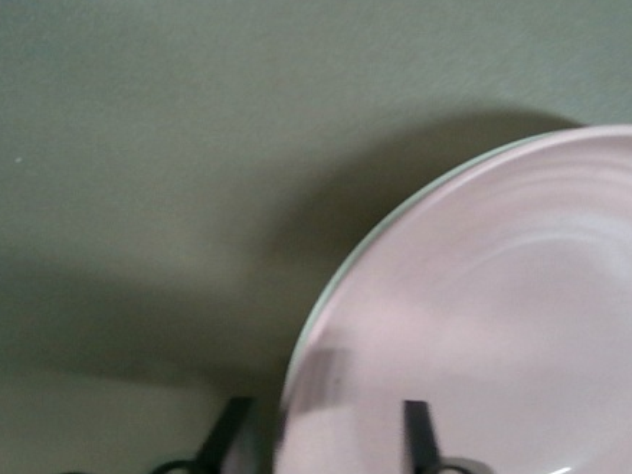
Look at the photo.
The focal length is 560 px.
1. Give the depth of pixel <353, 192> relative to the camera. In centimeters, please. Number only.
18.5
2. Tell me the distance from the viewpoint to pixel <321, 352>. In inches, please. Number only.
6.8
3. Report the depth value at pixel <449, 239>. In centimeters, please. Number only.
17.3
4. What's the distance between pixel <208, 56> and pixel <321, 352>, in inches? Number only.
3.8
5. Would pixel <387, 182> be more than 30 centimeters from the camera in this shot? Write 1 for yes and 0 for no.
0
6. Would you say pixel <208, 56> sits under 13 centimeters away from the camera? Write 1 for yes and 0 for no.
0
